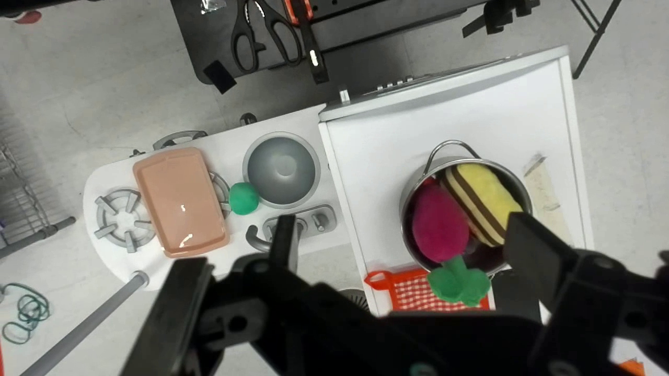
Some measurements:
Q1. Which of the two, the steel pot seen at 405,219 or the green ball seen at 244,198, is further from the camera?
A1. the green ball

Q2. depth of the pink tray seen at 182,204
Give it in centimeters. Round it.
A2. 80 centimeters

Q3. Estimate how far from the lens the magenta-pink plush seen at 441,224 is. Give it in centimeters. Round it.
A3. 34 centimeters

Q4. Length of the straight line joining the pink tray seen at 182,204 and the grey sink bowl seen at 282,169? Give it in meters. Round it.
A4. 0.22 meters

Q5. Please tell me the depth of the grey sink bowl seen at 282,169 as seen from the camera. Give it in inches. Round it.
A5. 33 inches

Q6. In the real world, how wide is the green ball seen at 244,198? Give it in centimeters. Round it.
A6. 6 centimeters

